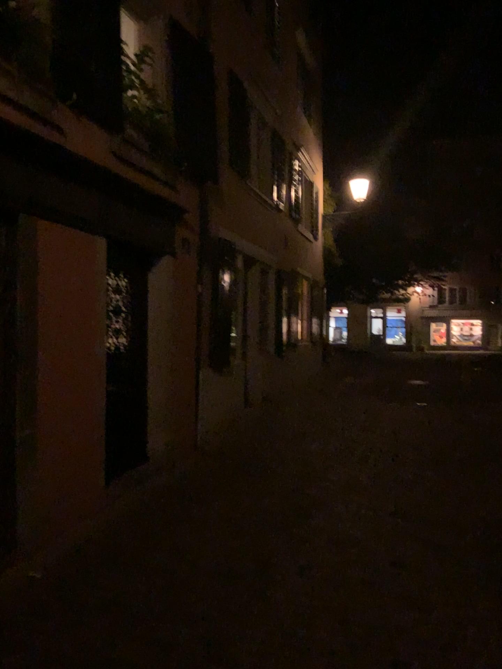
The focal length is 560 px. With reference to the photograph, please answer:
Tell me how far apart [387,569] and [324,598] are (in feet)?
1.62

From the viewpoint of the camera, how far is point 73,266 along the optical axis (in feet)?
13.0

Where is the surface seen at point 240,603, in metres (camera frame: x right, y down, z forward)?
(-0.05, 1.46, 2.94)

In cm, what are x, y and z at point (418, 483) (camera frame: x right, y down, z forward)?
(144, 134, 478)

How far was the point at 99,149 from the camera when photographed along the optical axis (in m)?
4.20

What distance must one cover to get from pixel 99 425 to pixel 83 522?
2.35 feet

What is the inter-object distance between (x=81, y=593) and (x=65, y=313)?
1.80m

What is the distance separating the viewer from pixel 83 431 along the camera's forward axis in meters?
4.10

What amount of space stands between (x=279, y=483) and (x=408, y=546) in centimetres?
148

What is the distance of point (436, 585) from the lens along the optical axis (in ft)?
10.0

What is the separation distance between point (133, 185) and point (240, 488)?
8.86ft

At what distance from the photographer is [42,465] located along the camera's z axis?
3641 millimetres

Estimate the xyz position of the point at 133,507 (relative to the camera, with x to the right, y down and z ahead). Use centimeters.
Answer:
(-88, 135, 420)

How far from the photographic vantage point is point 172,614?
284 cm

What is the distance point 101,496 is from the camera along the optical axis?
4371 millimetres

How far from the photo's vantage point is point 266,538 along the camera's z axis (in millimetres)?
3715

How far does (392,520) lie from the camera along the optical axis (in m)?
3.98
